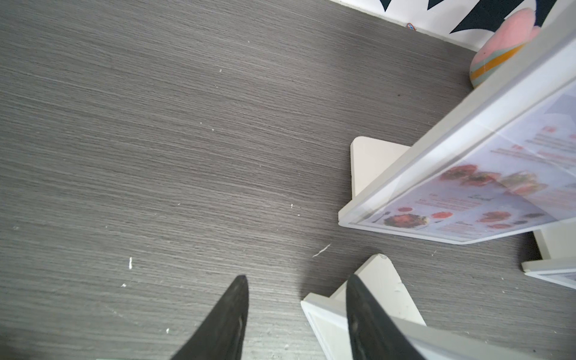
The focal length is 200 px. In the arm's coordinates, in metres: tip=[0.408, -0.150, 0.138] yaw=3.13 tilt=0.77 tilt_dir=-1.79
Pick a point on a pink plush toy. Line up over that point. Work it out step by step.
Pink plush toy: pixel (517, 30)
Going straight down, the gripper lands at: (271, 258)
Error right in the image ~ 0.290 m
Error up in the image ~ 0.249 m
Image right, in the arm's axes = (cos(yaw), sin(yaw)) = (cos(3.13), sin(3.13)) = (-1.000, 0.012)
Image up, in the arm's axes = (-sin(yaw), cos(yaw)) = (-0.012, -1.000)
Move = error right * image right + error up * image up = 0.290 * (-1.000, 0.012) + 0.249 * (-0.012, -1.000) = (-0.293, -0.246) m
Target = tip + move = (0.408, -0.150) + (-0.293, -0.246) = (0.115, -0.396) m
Length of the move = sqrt((-0.293)**2 + (-0.246)**2) = 0.383 m
Lined up before the move (within 0.02 m)? 0.383 >= 0.02, so no
